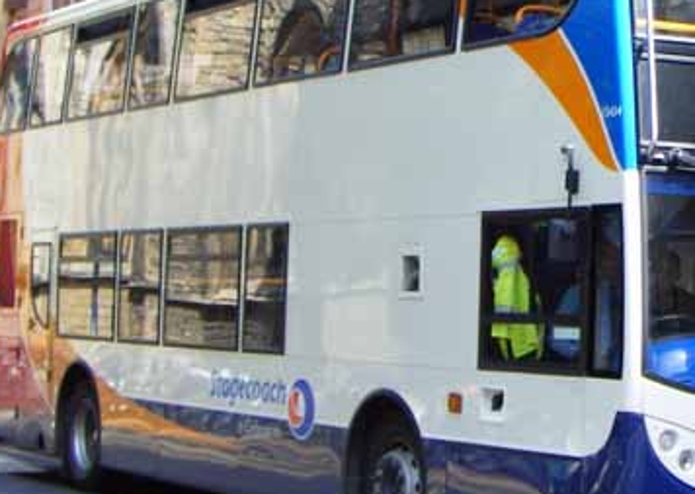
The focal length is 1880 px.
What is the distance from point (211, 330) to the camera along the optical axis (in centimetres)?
1436

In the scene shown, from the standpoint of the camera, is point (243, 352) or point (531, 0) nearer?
point (531, 0)

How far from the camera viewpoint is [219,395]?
14181 mm

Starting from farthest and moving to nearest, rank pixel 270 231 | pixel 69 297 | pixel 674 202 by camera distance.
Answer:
pixel 69 297 > pixel 270 231 > pixel 674 202

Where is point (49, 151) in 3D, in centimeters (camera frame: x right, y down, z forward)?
(-273, -88, 1728)

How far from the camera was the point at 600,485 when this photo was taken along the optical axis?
9.89m

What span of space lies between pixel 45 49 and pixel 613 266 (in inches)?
359

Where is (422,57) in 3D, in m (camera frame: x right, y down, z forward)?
(0.47, -1.20, 11.84)

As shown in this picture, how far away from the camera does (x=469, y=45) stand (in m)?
11.3

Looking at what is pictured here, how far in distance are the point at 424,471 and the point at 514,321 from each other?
1.31 meters

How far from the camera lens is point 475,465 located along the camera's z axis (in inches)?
433

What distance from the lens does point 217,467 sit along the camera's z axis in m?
14.2

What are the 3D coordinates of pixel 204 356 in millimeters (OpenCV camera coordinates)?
(-1096, 835, 14449)

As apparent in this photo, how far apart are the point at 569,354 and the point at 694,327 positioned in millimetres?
722

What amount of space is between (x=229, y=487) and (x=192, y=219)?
82.6 inches

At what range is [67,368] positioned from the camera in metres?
17.0

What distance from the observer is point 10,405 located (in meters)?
18.3

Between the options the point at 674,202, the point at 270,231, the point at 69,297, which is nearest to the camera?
the point at 674,202

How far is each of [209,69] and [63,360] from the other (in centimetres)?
372

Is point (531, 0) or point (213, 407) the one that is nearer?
point (531, 0)

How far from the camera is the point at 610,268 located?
390 inches

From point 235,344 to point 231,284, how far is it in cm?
46

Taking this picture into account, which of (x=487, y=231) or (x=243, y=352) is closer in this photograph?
(x=487, y=231)
